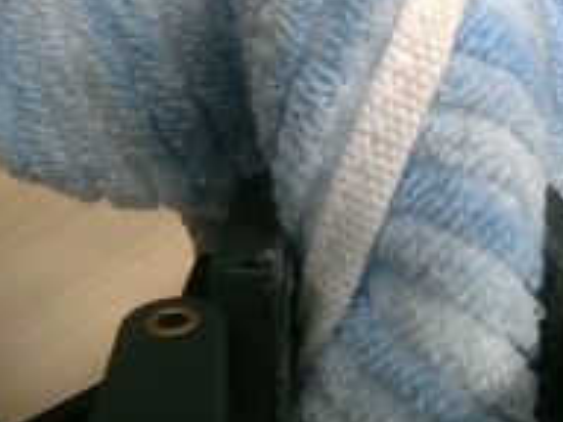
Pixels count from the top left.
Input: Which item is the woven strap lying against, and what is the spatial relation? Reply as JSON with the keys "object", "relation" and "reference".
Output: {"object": "woven strap", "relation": "on", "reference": "fluffy striped cloth"}
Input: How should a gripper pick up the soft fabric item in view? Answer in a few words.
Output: Pinch a fold and lift gently.
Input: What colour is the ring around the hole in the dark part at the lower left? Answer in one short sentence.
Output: The ring is a brassy gold colour.
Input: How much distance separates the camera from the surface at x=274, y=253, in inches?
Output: 3.1 inches
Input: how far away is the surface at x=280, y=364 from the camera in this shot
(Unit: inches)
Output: 3.1 inches
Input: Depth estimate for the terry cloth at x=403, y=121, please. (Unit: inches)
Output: 3.0 inches
